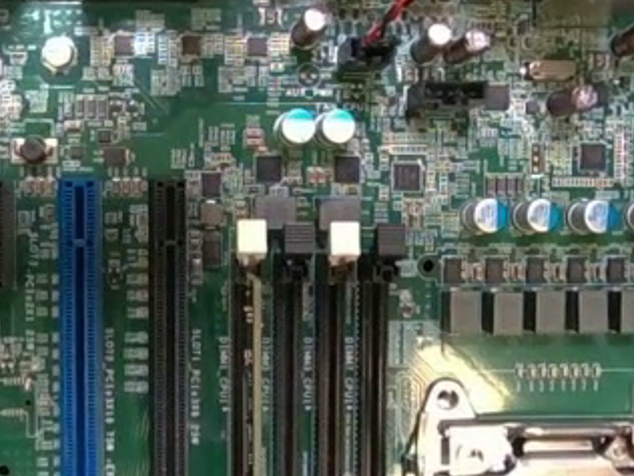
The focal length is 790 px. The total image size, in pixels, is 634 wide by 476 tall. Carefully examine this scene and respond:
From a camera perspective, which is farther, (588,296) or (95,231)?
(588,296)

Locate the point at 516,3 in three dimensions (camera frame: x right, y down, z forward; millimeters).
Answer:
(47, -57, 202)

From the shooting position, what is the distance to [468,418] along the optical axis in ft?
0.653

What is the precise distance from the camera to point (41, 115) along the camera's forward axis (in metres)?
0.180

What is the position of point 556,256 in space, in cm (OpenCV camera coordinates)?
(5.8, 0.5, 20.4)

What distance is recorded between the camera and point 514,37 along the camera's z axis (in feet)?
0.662

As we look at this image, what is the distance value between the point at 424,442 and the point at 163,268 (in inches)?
3.00

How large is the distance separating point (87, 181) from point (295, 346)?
0.206ft

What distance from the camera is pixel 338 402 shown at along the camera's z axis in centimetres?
19.2

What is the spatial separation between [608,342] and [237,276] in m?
0.094

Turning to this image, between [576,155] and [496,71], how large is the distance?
1.13 inches

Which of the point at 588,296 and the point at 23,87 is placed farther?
the point at 588,296

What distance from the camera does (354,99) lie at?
0.194 meters

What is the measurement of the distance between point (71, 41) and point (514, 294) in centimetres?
12.1

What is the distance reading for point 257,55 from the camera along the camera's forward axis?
0.190 m

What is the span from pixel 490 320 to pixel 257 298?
2.21 inches

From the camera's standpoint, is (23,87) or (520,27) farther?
(520,27)

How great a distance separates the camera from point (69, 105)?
181mm

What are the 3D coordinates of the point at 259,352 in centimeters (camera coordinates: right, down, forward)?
(-1.4, 2.7, 18.8)

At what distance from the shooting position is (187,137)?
0.187 m

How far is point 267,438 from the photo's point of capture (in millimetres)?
189
